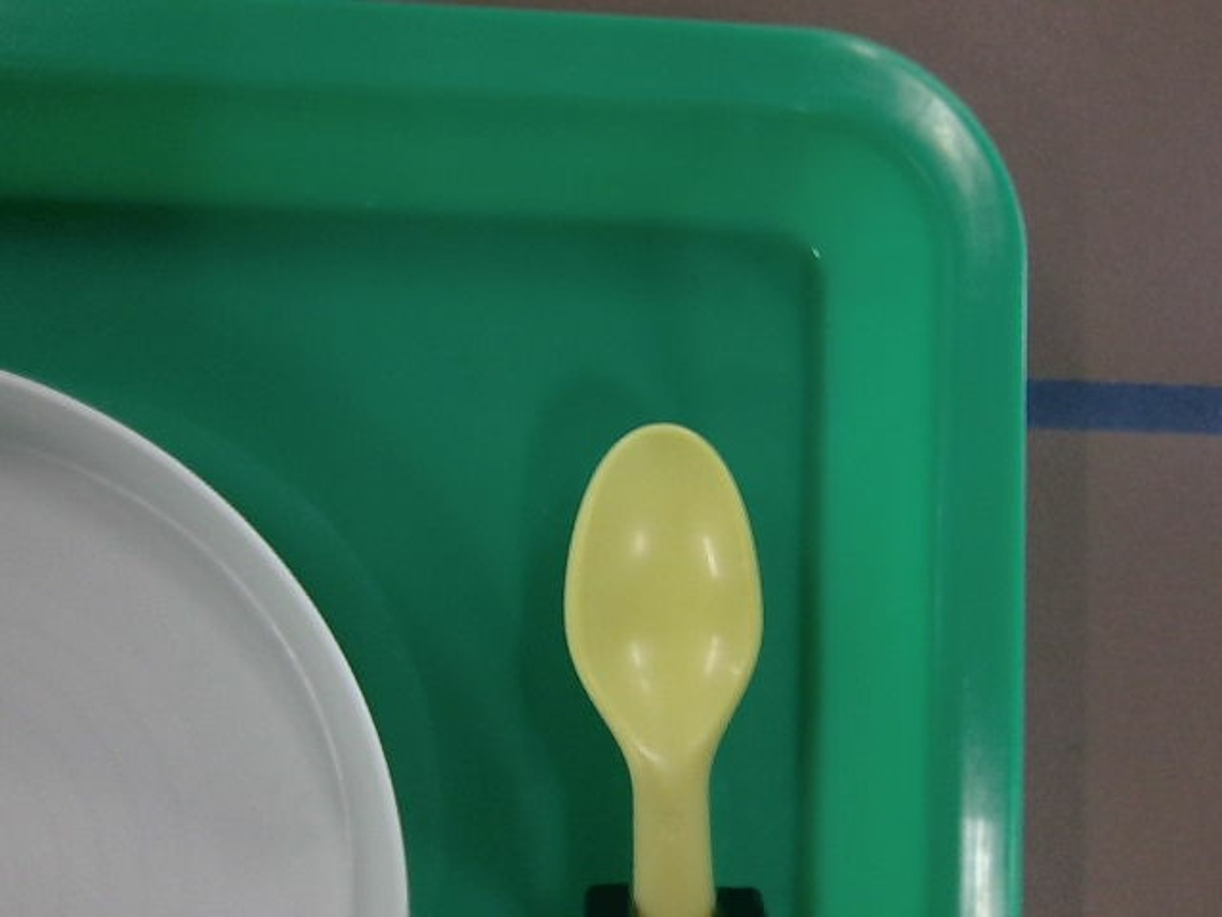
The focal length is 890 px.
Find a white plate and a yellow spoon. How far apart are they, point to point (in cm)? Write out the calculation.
White plate: pixel (193, 765), depth ≈ 16.0 cm
Yellow spoon: pixel (663, 619), depth ≈ 15.5 cm
Offset in the image plane ≈ 8.9 cm
Depth offset = 16.0 - 15.5 = 0.5 cm
Distance = sqrt(offset in the image plane^2 + depth offset^2) = sqrt(8.9^2 + 0.5^2) = 8.9 cm
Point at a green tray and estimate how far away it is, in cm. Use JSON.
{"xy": [384, 258], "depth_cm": 17.0}
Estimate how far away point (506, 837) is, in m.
0.168
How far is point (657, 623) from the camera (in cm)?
15.5
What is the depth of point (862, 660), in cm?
16.2
